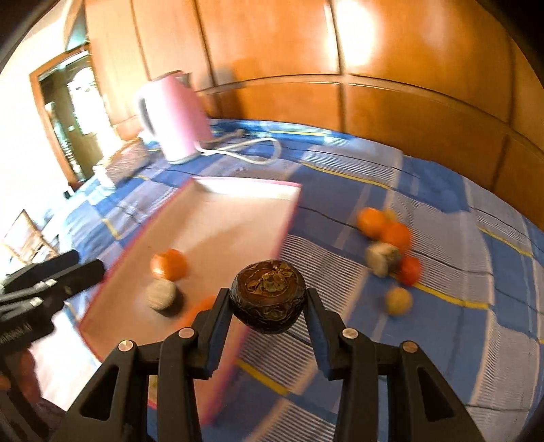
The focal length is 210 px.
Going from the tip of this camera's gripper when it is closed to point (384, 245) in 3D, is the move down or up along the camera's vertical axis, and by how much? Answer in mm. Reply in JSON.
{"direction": "up", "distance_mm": 28}

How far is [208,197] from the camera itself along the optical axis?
12.99 inches

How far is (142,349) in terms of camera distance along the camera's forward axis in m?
0.067

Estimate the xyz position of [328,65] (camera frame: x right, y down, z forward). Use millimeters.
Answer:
(129, -362, 316)

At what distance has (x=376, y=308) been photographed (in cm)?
17.3

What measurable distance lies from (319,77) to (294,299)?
469mm

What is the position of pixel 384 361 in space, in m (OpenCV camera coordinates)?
(0.046, 0.049, 0.062)

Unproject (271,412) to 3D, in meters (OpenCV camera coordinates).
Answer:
(0.003, 0.137, 0.121)

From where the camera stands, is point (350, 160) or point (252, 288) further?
point (350, 160)

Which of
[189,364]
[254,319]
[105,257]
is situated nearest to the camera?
[189,364]

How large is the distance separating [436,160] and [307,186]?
309 millimetres

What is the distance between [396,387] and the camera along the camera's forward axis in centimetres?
5.0

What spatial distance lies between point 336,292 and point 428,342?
0.112m

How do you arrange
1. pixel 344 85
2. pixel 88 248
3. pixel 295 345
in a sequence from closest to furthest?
pixel 295 345 → pixel 88 248 → pixel 344 85

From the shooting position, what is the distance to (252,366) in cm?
15.1

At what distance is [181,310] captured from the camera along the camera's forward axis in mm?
193

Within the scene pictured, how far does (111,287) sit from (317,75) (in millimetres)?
541

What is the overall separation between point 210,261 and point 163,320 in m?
0.088

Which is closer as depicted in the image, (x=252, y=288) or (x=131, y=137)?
(x=252, y=288)

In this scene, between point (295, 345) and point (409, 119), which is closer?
point (295, 345)

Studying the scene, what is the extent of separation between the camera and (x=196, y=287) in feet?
0.702

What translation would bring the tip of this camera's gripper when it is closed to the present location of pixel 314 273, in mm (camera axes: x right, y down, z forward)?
(48, 2, 82)

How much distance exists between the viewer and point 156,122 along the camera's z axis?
411 millimetres

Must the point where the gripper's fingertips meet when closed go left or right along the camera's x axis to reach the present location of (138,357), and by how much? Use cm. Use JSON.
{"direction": "left", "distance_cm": 5.3}

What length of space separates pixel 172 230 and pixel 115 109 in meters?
1.302

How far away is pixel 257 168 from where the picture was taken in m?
0.381

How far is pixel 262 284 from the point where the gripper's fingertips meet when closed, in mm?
24
